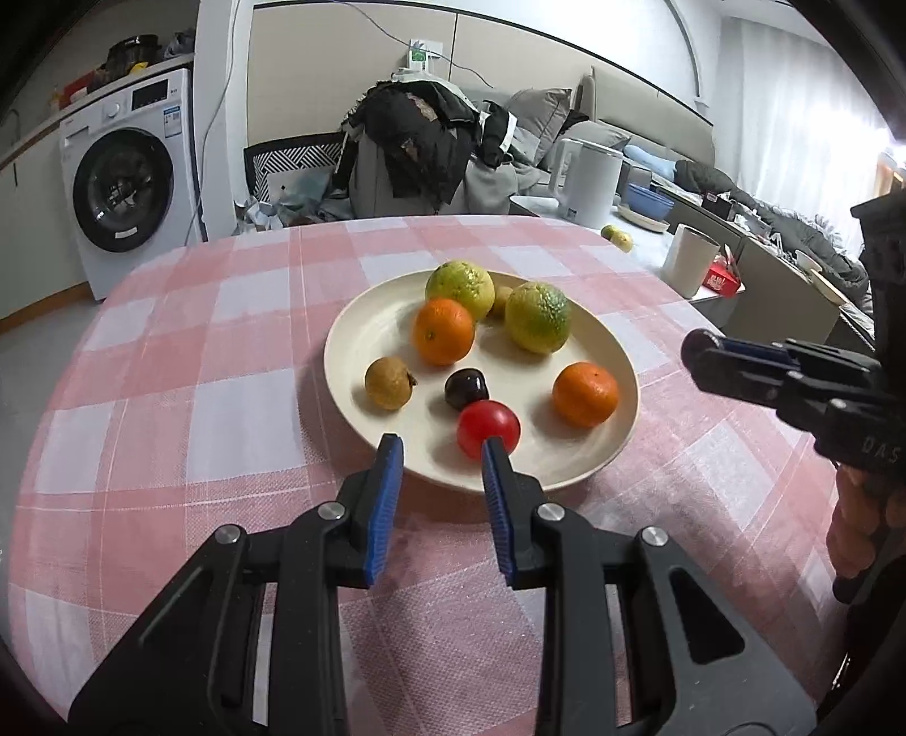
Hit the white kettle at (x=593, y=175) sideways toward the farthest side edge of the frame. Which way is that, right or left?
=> left
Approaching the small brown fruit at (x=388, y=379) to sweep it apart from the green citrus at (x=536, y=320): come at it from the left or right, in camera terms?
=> right
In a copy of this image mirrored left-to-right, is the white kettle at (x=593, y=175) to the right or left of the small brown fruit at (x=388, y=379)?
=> left
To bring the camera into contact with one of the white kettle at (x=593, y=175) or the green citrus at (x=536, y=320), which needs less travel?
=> the green citrus
